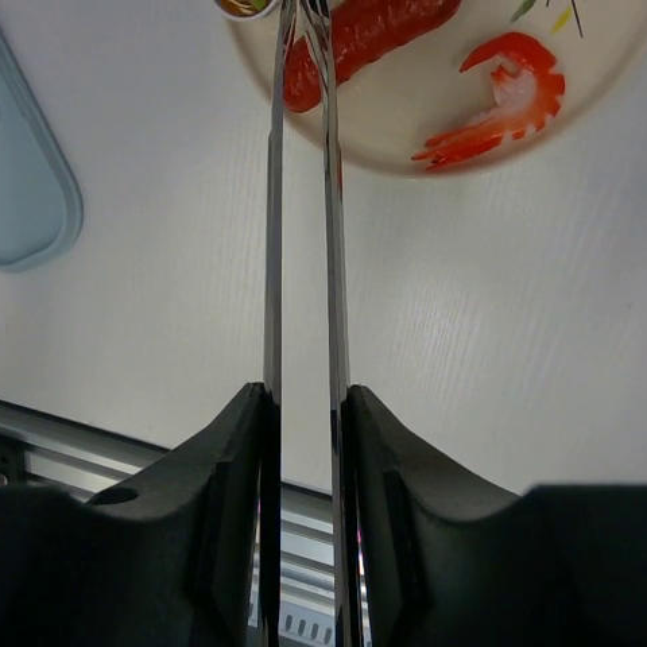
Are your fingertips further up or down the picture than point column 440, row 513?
The fingertips are further up in the picture.
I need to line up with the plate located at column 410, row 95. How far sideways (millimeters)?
Roughly 51 mm right.
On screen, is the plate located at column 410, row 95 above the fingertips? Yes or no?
Yes.
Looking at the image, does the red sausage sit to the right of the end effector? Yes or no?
Yes.
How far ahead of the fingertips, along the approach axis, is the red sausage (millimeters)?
Approx. 168 mm.
